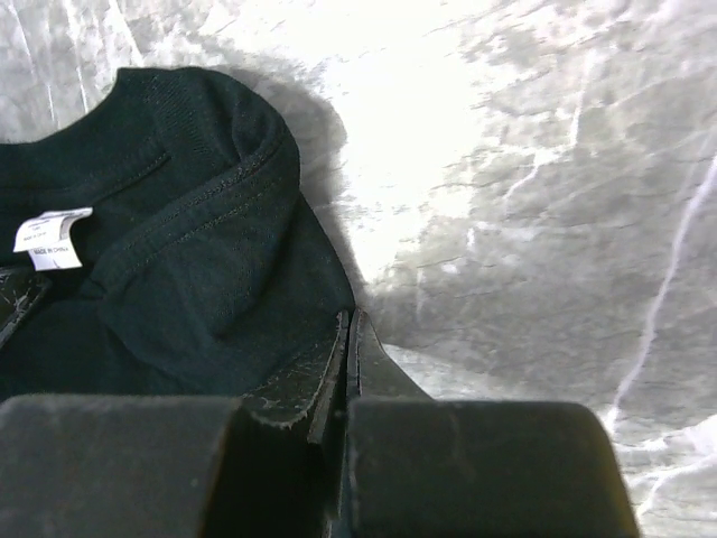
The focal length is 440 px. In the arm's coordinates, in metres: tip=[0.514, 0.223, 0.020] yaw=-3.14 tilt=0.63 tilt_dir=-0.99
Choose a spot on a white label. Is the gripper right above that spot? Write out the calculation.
White label: pixel (43, 235)
Where the gripper would land: (353, 319)
Error right in the image ≈ -0.125 m
Error up in the image ≈ 0.021 m
Image right, in the arm's axes = (cos(yaw), sin(yaw)) = (cos(-3.14), sin(-3.14)) = (-1.000, -0.002)
Image up, in the arm's axes = (-sin(yaw), cos(yaw)) = (0.002, -1.000)
Move = error right * image right + error up * image up = -0.125 * (-1.000, -0.002) + 0.021 * (0.002, -1.000) = (0.125, -0.021) m
Goal = tip + move = (0.514, 0.223) + (0.125, -0.021) = (0.639, 0.202) m
Length of the move = sqrt(0.125^2 + (-0.021)^2) = 0.127 m
Lined up (within 0.02 m)? 0.127 >= 0.02, so no
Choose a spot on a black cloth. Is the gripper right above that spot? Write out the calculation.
Black cloth: pixel (210, 283)
Where the gripper would land: (353, 319)
Error right in the image ≈ -0.044 m
Error up in the image ≈ 0.013 m
Image right, in the arm's axes = (cos(yaw), sin(yaw)) = (cos(-3.14), sin(-3.14)) = (-1.000, -0.002)
Image up, in the arm's axes = (-sin(yaw), cos(yaw)) = (0.002, -1.000)
Move = error right * image right + error up * image up = -0.044 * (-1.000, -0.002) + 0.013 * (0.002, -1.000) = (0.044, -0.013) m
Goal = tip + move = (0.514, 0.223) + (0.044, -0.013) = (0.558, 0.210) m
Length of the move = sqrt(0.044^2 + (-0.013)^2) = 0.046 m
Lined up (within 0.02 m)? 0.046 >= 0.02, so no
